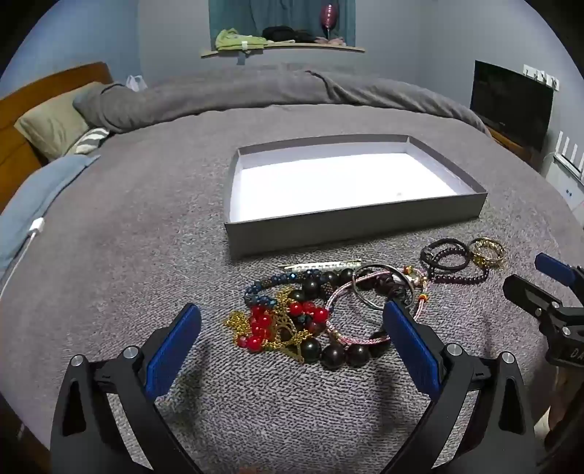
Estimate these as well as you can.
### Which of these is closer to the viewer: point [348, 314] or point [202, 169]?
point [348, 314]

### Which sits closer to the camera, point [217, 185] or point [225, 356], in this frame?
point [225, 356]

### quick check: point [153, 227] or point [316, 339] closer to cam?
point [316, 339]

